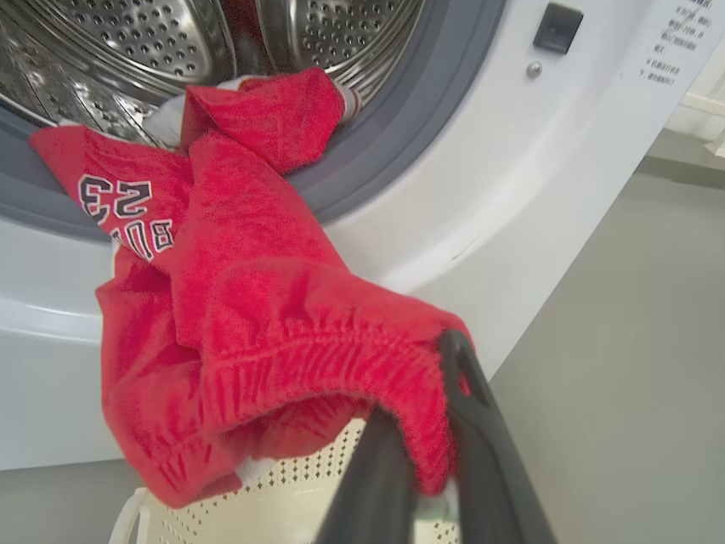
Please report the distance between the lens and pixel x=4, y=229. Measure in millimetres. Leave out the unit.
257
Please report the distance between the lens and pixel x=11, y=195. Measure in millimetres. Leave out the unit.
245
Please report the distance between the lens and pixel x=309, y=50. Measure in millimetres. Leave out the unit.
494
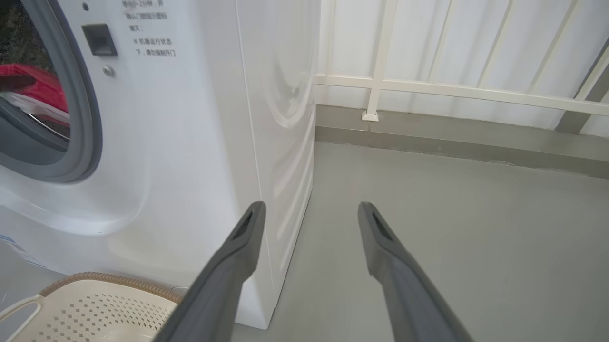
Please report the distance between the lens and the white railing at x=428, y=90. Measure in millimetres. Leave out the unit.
867
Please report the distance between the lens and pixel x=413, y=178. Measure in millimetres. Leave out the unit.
756
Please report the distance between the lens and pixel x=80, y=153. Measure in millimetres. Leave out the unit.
239
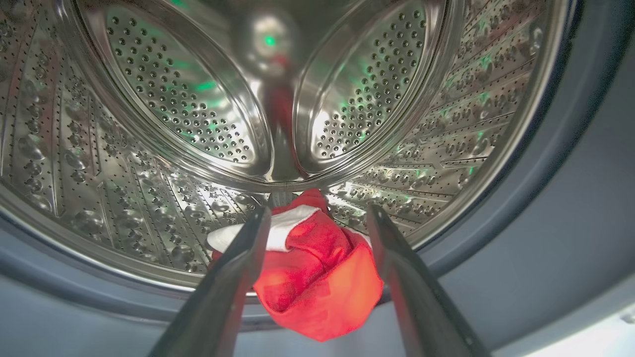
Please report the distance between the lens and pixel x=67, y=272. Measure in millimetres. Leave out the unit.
160
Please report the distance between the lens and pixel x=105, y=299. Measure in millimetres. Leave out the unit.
169
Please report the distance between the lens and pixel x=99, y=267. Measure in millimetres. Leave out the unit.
180
